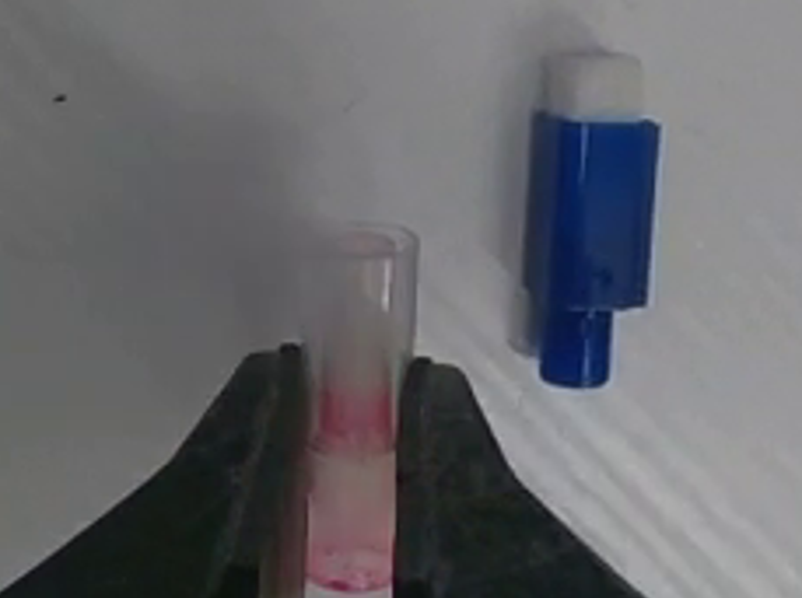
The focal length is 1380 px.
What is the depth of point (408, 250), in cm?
16.6
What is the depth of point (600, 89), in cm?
16.8
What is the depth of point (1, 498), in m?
0.162
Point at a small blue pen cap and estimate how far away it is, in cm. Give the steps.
Position in the image: (593, 176)
Edges: (579, 387), (601, 52)
Span in pixels = sqrt((601 - 579)**2 + (387 - 52)**2) = 336 px
Real span ~ 4.1 cm
Distance from the camera = focal length * real span / span in pixels = 1380 * 4.1 / 336 = 16.8 cm
